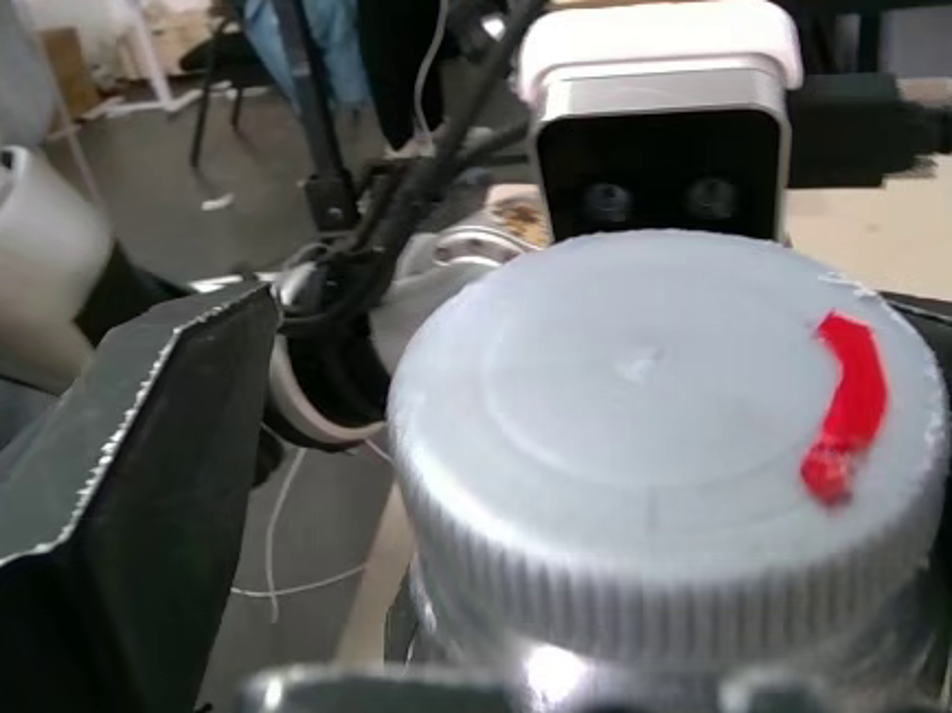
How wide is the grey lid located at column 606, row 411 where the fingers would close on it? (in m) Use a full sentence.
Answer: To grasp the grey lid located at column 606, row 411, the gripper must open about 0.045 metres.
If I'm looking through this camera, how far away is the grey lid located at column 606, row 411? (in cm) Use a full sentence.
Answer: From where the picture was taken, the grey lid located at column 606, row 411 is about 7.2 centimetres away.
